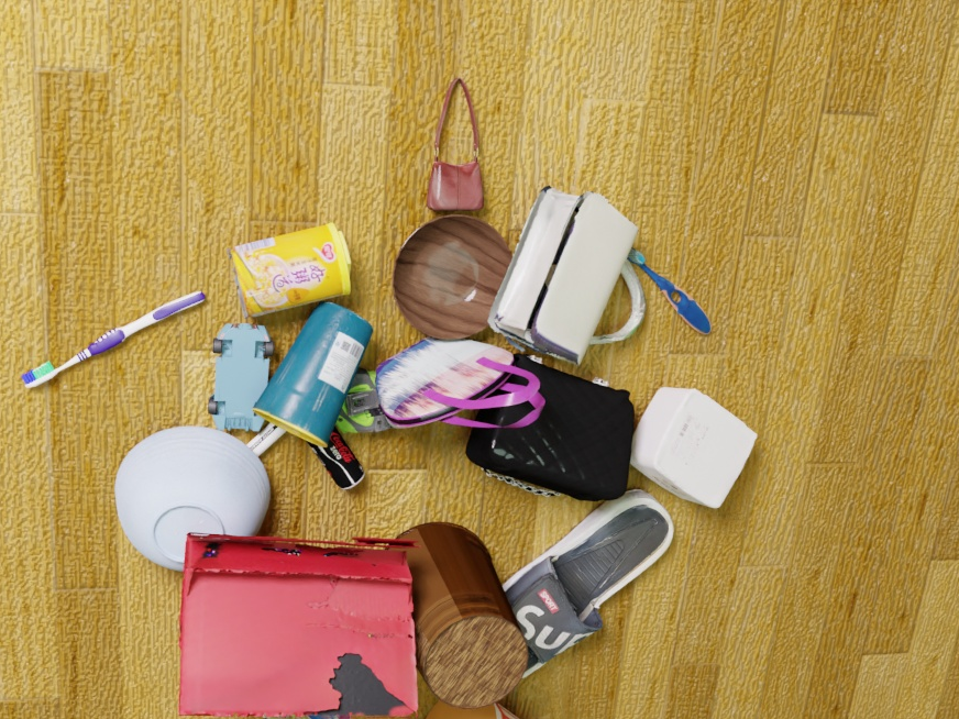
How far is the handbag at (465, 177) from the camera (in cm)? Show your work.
Opposite edges: (455, 78), (454, 211)
Physical size ≈ 12.4 cm
Apparent size = √((455 − 454)² + (211 − 78)²) = 133 px
Focal length ≈ 1010 px
Distance from the camera = focal length × physical size / apparent size = 1010 × 12.4 / 133 = 94.2 cm
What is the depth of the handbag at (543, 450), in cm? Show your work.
Opposite edges: (475, 414), (630, 469)
Physical size ≈ 16.6 cm
Apparent size = √((630 − 475)² + (469 − 414)²) = 164 px
Distance from the camera = focal length × physical size / apparent size = 1010 × 16.6 / 164 = 102.2 cm
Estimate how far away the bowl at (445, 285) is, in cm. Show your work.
Opposite edges: (450, 215), (450, 340)
Physical size ≈ 12.0 cm
Apparent size = 340 − 215 = 125 px
Distance from the camera = focal length × physical size / apparent size = 1010 × 12.0 / 125 = 97.0 cm
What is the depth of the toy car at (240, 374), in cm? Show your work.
Opposite edges: (245, 323), (237, 427)
Physical size ≈ 10.0 cm
Apparent size = √((245 − 237)² + (427 − 323)²) = 104 px
Distance from the camera = focal length × physical size / apparent size = 1010 × 10.0 / 104 = 97.1 cm
